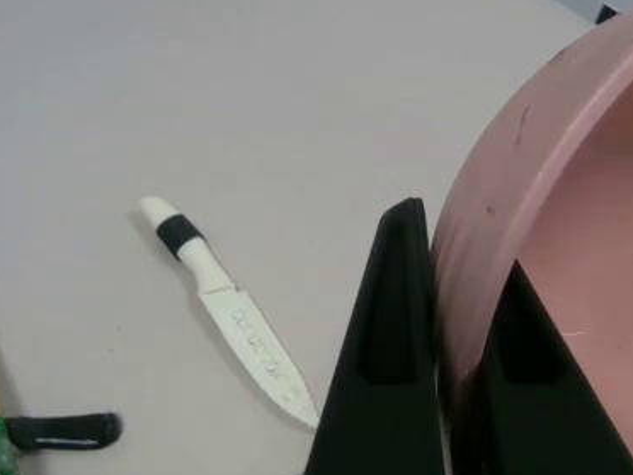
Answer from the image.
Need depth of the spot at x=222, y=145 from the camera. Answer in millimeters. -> about 503mm
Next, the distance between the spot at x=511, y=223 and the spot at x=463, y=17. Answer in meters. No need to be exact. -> about 0.71m
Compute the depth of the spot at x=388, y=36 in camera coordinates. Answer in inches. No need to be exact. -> about 26in
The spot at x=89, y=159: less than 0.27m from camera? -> no
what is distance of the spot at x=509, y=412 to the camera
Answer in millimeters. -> about 70mm
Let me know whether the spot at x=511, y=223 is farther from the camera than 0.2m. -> no
